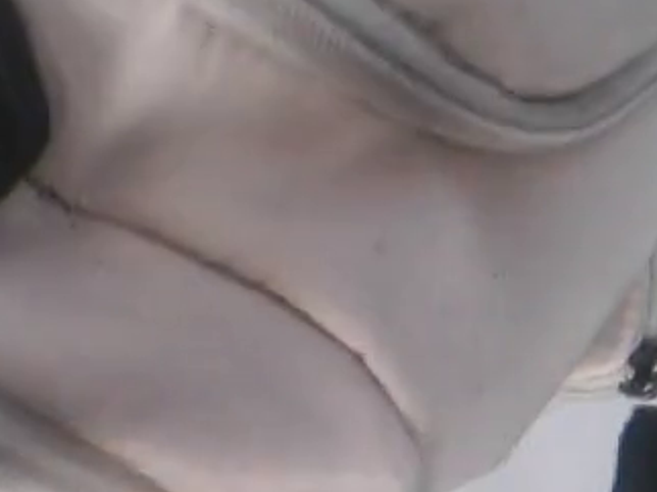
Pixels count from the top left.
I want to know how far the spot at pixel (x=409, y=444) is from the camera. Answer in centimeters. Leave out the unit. 15.6
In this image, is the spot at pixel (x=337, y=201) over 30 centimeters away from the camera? No
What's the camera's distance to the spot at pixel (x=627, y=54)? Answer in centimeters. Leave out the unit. 15.8
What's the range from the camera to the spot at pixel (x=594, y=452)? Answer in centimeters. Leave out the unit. 38.1
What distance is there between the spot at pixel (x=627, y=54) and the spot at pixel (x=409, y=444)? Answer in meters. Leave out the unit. 0.068
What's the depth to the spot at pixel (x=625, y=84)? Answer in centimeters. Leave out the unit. 16.0
